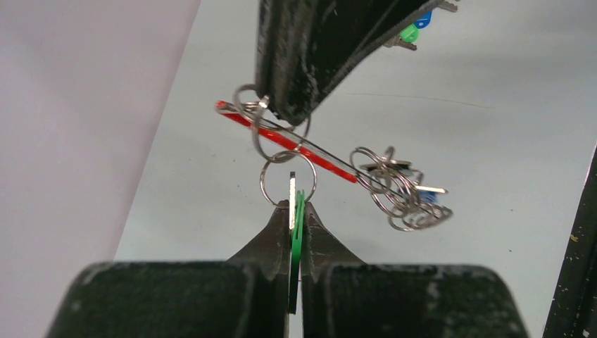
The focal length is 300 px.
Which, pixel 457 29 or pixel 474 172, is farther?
pixel 457 29

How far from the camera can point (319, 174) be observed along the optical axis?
44.2 centimetres

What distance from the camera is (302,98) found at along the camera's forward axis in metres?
0.084

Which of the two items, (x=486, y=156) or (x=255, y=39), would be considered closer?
(x=486, y=156)

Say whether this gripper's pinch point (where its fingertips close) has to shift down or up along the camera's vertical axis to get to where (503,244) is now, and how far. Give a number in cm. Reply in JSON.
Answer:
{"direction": "down", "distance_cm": 6.1}

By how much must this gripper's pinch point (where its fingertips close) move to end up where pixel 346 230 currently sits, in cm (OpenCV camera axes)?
(6.3, 6.3, 25.8)

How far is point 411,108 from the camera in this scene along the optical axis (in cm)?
39.5

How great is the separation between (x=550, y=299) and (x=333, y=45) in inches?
13.97

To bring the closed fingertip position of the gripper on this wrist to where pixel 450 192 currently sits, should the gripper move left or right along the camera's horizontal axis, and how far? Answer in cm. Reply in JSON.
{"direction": "right", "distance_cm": 17.7}

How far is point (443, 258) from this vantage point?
1.127ft

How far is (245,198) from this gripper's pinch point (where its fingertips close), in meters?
0.364

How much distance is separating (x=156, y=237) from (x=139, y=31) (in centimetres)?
40.4

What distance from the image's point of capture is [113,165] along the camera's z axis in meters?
0.607

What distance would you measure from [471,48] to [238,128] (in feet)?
1.217

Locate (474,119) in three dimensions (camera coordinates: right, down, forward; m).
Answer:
(0.205, -0.059, 0.356)

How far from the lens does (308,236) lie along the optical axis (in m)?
0.097

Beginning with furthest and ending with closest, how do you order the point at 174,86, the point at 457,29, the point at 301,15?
the point at 174,86 > the point at 457,29 > the point at 301,15

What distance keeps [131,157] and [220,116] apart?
0.229 metres

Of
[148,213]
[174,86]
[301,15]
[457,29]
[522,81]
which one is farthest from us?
[174,86]

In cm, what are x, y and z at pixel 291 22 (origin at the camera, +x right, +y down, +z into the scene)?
(-0.2, -3.4, 7.1)

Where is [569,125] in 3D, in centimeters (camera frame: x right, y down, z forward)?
(27.9, -4.5, 31.1)

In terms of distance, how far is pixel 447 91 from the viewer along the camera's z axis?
0.377 m

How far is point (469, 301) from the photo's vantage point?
0.102 ft

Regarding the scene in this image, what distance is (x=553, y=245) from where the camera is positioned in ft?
0.980

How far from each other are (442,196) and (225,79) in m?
0.433

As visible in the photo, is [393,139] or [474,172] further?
[393,139]

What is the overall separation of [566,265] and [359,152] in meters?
0.243
